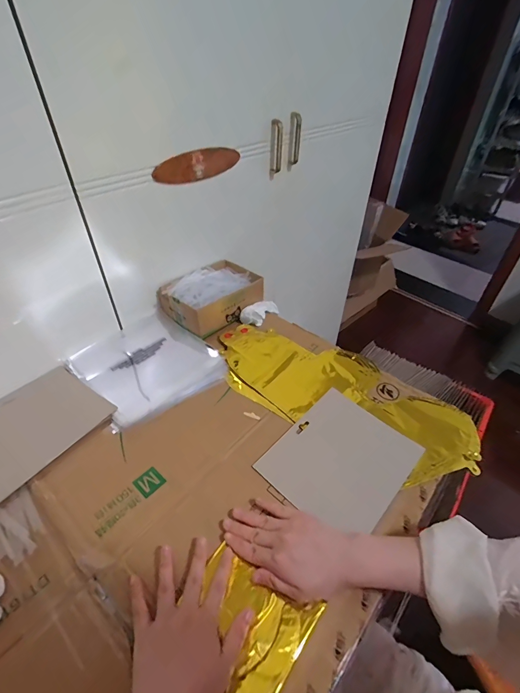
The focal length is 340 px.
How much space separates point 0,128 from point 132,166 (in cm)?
20.8

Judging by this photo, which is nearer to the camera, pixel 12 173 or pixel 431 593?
pixel 431 593

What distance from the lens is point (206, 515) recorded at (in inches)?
17.10

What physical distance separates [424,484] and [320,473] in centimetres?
14.5

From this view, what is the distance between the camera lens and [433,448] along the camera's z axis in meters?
0.508

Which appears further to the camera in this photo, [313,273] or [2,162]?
[313,273]

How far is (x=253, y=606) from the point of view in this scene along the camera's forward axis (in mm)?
362

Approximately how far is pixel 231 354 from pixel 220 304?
0.339 ft

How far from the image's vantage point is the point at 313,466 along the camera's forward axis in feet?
1.568

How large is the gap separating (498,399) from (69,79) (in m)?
2.112

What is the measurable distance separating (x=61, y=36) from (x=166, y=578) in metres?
0.752

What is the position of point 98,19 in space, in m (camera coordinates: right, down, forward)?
(-0.236, -0.477, 0.495)

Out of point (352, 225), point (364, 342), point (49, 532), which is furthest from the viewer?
point (364, 342)

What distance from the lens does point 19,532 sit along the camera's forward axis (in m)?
0.406

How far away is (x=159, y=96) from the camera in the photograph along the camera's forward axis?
0.565m

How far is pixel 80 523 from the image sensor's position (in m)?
0.419

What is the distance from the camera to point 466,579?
0.323 m

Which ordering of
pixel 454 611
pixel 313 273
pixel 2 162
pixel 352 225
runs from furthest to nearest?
pixel 313 273 → pixel 352 225 → pixel 2 162 → pixel 454 611

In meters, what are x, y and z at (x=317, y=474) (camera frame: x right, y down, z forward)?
(0.079, 0.177, 0.471)

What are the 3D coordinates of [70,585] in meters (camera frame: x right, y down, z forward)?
(-0.208, 0.262, 0.371)

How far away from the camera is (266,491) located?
1.485 feet

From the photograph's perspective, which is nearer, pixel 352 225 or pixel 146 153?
pixel 146 153

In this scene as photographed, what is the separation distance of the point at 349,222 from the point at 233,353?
2.639 feet
